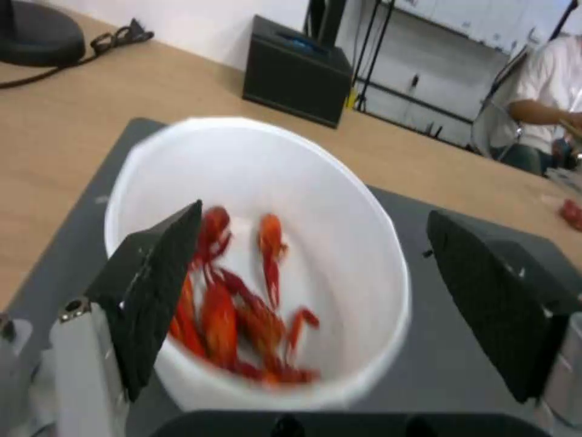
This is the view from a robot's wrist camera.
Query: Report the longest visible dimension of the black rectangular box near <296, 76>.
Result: roughly 19.9 cm
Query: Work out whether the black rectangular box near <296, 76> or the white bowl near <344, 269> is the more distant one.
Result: the black rectangular box
